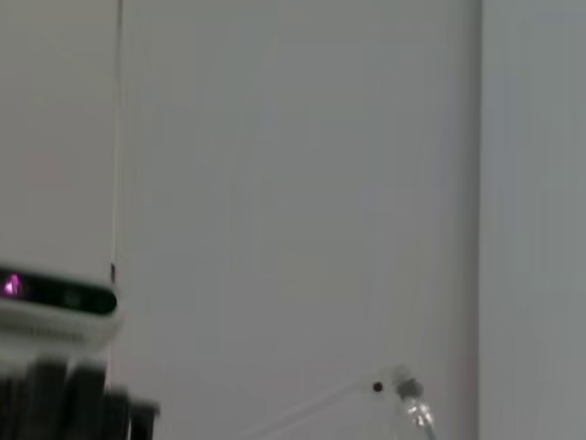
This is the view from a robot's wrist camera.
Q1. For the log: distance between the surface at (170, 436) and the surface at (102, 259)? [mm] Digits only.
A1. 194

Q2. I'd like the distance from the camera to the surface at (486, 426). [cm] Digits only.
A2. 79.7

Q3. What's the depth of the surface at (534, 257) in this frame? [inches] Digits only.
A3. 28.7

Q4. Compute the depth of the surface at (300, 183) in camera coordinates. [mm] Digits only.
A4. 829

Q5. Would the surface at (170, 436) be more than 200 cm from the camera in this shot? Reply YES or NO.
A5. NO

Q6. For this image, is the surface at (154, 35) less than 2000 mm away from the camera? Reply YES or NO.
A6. YES

